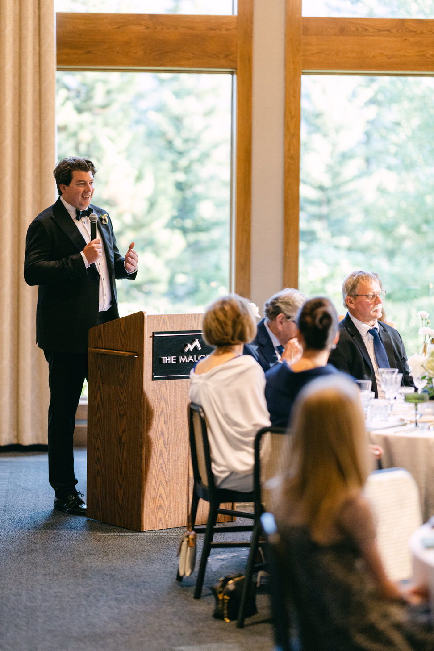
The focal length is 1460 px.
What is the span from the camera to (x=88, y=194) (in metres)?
8.50

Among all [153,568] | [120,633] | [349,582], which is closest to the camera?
[349,582]

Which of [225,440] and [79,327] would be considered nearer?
[225,440]

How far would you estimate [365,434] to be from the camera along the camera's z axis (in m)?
3.31

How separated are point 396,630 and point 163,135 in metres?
9.25

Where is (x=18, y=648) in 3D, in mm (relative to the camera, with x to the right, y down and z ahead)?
(-693, 1125, 5096)

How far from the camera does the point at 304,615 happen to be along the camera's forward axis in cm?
322

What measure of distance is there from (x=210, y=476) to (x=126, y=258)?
3165mm

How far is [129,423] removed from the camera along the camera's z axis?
759 cm

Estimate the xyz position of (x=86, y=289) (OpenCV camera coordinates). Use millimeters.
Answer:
(-750, -206, 8399)

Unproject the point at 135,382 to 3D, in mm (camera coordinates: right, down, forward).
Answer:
(-422, 295, 7528)

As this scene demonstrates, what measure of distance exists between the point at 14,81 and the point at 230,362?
19.5ft

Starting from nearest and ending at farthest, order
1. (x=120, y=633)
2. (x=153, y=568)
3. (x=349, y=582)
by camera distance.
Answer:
1. (x=349, y=582)
2. (x=120, y=633)
3. (x=153, y=568)

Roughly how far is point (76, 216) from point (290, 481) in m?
5.47

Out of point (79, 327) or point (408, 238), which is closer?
point (79, 327)

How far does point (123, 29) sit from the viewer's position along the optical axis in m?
11.5

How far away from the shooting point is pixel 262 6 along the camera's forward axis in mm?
11466

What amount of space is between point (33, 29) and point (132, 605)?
20.9 feet

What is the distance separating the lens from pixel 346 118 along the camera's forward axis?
12.1m

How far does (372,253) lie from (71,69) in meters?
2.91

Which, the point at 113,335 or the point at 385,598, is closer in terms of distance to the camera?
the point at 385,598

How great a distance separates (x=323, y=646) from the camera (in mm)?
3184

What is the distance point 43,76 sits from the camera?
11188 mm
